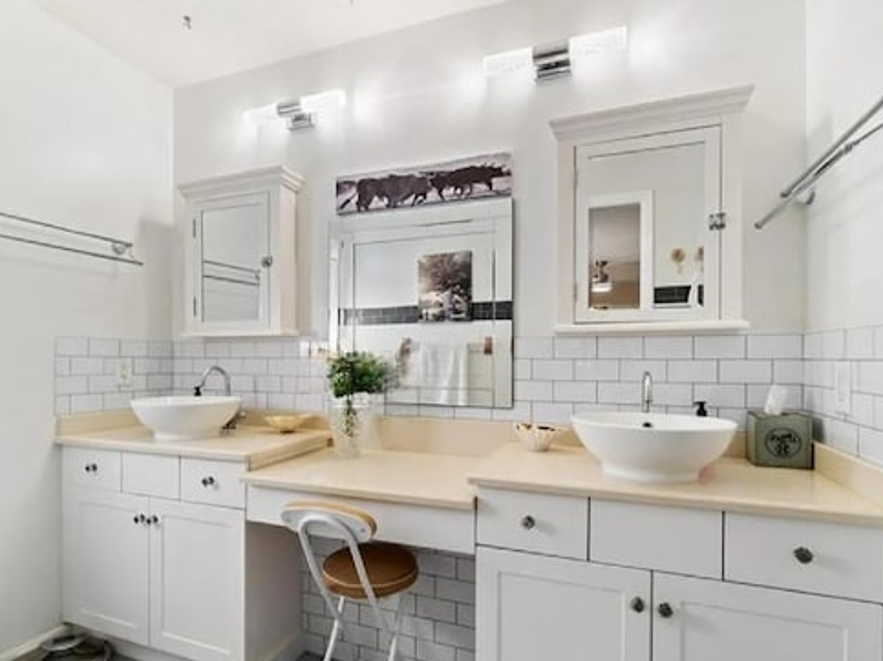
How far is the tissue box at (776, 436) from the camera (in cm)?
149.2
